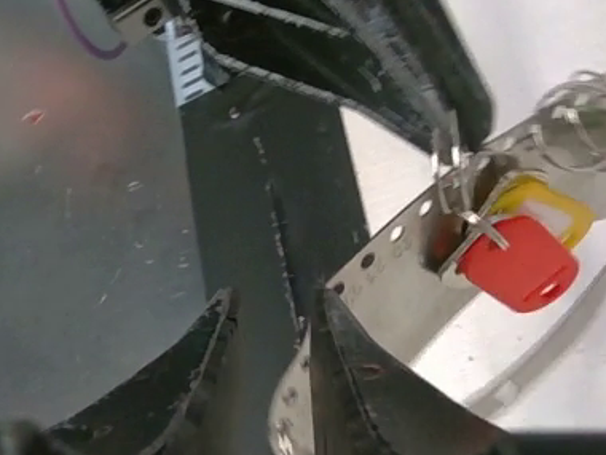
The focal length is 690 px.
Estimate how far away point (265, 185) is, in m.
0.474
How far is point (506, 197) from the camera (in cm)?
16.1
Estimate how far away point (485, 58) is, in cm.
41.6
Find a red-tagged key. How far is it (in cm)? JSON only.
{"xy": [522, 273], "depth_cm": 16.3}
